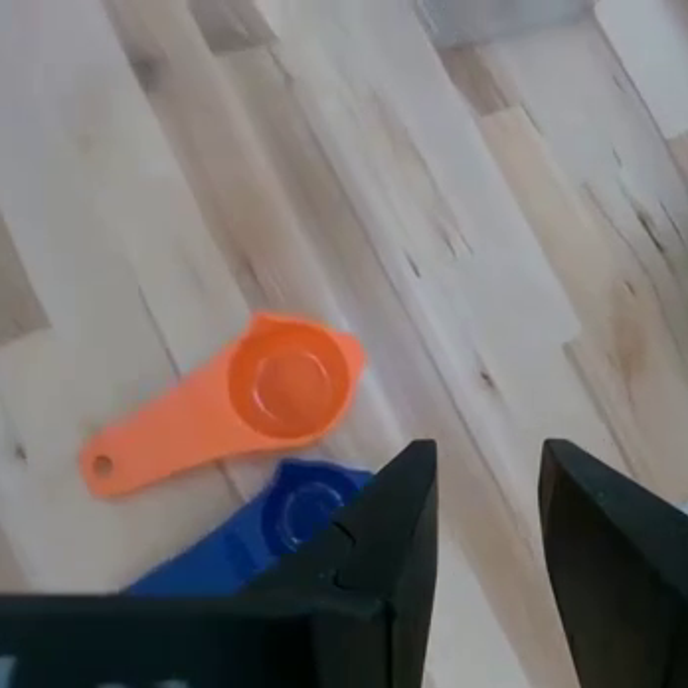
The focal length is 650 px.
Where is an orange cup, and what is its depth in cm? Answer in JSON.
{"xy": [261, 398], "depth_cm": 30.6}
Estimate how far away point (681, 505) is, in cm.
38.2
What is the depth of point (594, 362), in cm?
38.6
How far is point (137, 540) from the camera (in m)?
0.294
